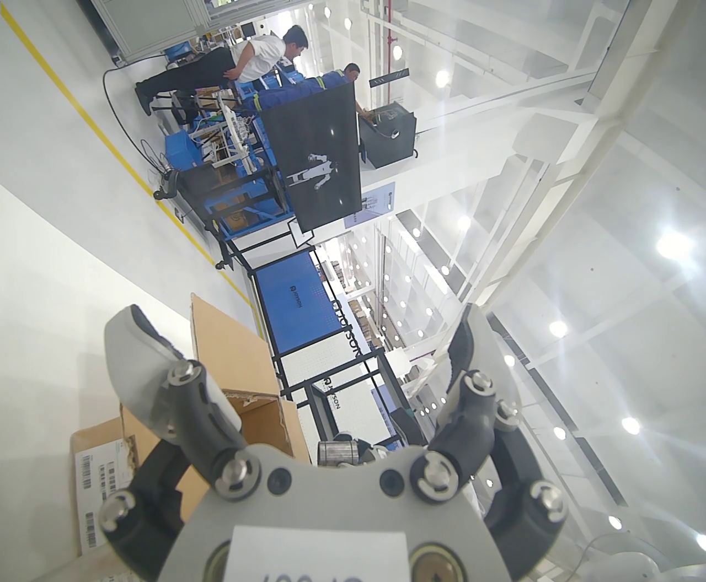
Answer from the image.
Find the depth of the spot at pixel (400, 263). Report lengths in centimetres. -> Roughly 722.8 cm.
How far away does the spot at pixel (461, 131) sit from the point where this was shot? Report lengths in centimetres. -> Roughly 387.5 cm.
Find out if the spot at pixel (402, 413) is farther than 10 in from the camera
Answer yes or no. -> Yes.
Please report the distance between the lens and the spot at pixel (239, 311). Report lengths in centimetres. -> Roughly 310.8 cm.
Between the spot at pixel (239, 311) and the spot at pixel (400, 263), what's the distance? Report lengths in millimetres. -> Roughly 5141 mm.
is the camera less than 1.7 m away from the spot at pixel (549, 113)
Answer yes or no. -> No.
